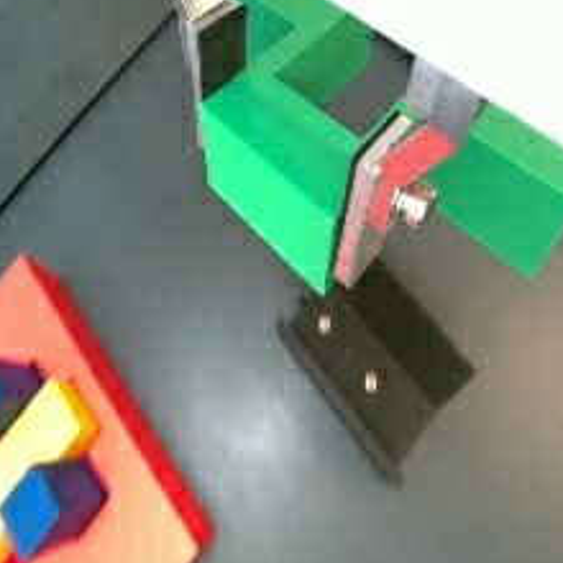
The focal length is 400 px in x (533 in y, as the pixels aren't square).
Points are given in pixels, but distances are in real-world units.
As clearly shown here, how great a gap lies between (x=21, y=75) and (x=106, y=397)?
0.842 ft

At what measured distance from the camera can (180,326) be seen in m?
0.356

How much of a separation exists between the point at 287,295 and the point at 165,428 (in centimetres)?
13.6

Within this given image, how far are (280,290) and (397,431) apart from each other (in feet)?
0.421

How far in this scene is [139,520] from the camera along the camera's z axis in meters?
0.276

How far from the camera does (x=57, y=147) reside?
40.3cm

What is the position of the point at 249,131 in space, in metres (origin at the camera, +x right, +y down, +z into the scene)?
(-0.012, -0.041, 0.144)

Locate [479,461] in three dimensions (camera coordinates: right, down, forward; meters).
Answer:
(0.152, 0.104, 0.319)

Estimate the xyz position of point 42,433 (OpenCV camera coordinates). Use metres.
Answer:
(-0.164, 0.078, 0.264)

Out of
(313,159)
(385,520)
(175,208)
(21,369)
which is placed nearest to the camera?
(313,159)

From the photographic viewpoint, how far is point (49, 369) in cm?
30.1

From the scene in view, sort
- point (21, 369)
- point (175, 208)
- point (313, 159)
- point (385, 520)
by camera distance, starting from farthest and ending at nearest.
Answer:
point (175, 208)
point (385, 520)
point (21, 369)
point (313, 159)

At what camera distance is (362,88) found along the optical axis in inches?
15.36

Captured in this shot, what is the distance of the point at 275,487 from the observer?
0.325 m

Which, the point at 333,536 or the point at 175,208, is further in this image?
the point at 175,208

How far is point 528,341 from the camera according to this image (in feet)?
1.097

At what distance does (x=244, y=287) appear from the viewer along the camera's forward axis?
0.359 meters

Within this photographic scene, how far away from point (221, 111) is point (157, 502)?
0.218m

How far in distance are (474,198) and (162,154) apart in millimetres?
311

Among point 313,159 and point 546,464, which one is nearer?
point 313,159

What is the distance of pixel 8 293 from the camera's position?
1.036ft

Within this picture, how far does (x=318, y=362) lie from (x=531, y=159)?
0.712ft

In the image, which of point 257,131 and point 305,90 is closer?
point 257,131
